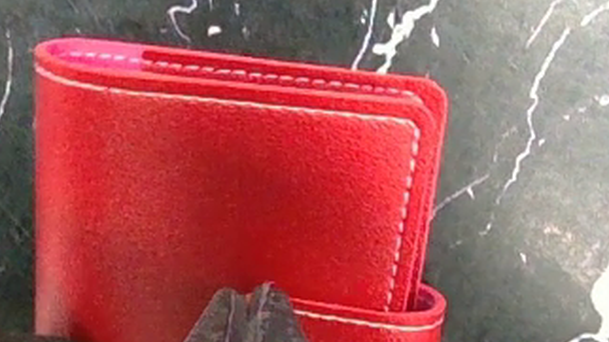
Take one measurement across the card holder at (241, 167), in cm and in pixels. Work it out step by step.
True span: about 7.6 cm
Edge pixels: (37, 214), (426, 240)
Span in pixels = sqrt((426 - 37)^2 + (240 - 214)^2) = 390 px
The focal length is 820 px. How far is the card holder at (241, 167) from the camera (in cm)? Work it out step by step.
Depth = focal length * true span / span in pixels = 820 * 7.6 / 390 = 16.0 cm
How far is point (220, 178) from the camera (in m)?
0.149
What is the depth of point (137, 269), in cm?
15.9
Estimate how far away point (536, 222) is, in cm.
15.9
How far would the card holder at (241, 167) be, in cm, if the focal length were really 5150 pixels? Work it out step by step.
Depth = focal length * true span / span in pixels = 5150 * 7.6 / 390 = 100.4 cm
